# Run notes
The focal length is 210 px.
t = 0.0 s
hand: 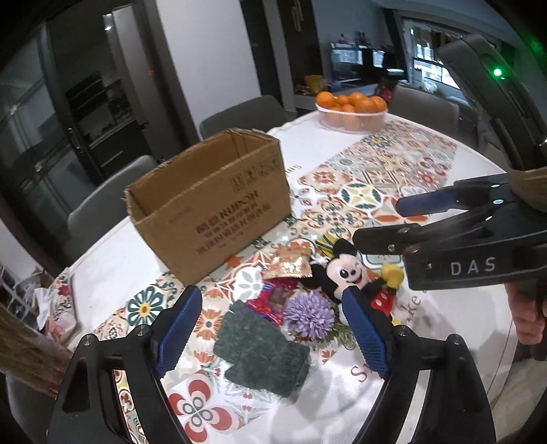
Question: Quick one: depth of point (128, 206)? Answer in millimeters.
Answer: 251 mm.

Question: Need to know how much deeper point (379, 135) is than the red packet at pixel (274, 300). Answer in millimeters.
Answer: 309 mm.

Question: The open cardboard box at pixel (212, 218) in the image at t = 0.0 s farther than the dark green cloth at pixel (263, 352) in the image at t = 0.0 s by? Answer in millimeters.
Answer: 81 mm.

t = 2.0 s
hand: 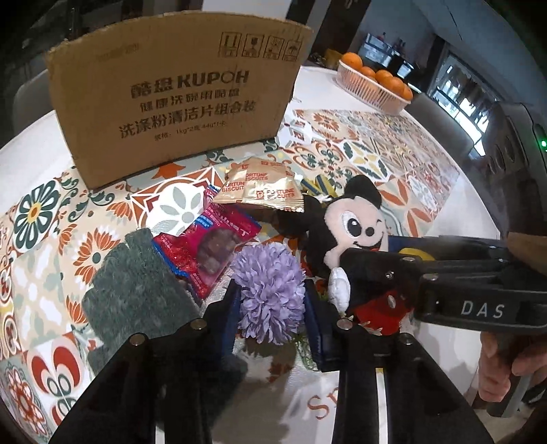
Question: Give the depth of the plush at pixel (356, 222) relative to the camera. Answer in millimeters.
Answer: 133 mm.

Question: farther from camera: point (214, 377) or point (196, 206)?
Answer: Point (196, 206).

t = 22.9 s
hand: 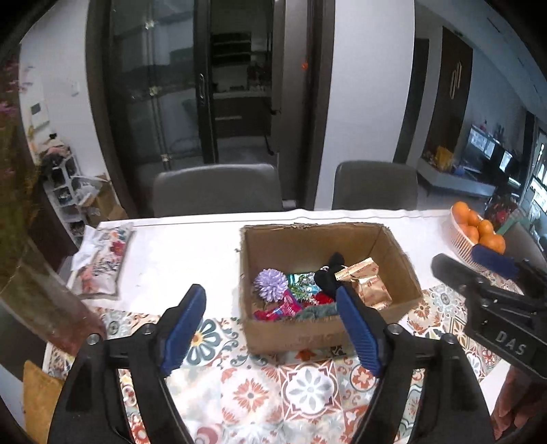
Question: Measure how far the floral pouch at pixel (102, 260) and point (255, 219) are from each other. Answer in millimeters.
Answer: 405 mm.

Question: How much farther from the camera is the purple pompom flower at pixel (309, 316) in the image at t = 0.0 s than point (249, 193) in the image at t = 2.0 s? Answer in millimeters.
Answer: 70 mm.

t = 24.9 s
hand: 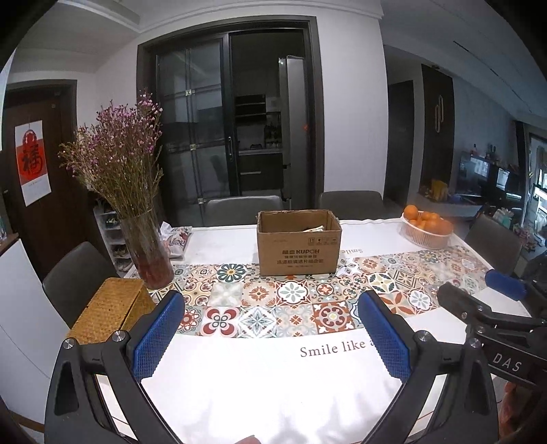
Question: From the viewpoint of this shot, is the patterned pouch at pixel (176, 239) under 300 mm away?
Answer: No.

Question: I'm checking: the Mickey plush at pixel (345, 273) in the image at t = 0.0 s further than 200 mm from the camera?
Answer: Yes.

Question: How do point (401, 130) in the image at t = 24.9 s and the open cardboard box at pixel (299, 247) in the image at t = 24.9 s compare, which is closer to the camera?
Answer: The open cardboard box at pixel (299, 247) in the image at t = 24.9 s.

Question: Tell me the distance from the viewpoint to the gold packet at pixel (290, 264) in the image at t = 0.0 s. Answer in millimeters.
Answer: 275 mm.

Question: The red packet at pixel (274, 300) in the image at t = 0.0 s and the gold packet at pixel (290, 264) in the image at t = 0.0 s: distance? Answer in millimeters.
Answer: 54 mm.

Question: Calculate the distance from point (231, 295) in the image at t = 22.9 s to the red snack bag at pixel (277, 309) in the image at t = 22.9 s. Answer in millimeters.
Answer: 104 mm.

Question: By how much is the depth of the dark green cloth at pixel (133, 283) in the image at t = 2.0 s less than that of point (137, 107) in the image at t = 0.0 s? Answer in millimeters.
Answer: 978 mm.

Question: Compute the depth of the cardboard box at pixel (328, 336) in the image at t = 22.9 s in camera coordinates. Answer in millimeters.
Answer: 259 mm.

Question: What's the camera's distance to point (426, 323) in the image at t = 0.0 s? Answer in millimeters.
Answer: 215 mm.

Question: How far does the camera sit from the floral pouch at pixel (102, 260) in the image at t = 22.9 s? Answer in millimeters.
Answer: 361 mm.

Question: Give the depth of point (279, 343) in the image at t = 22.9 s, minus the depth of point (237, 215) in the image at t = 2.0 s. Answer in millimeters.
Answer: 98 mm.

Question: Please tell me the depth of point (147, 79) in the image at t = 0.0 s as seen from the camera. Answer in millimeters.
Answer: 997 mm.

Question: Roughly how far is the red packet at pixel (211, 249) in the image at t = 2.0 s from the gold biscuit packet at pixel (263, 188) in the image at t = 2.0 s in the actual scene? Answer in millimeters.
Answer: 57 mm.

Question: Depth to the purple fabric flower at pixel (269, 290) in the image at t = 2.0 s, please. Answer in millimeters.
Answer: 100 mm.

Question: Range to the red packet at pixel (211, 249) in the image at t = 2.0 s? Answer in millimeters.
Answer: 145 mm.

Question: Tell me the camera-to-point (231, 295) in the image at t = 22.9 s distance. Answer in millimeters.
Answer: 389 mm.

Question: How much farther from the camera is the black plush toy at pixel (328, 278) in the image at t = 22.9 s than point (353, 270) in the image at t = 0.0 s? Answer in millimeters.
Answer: 58 mm.

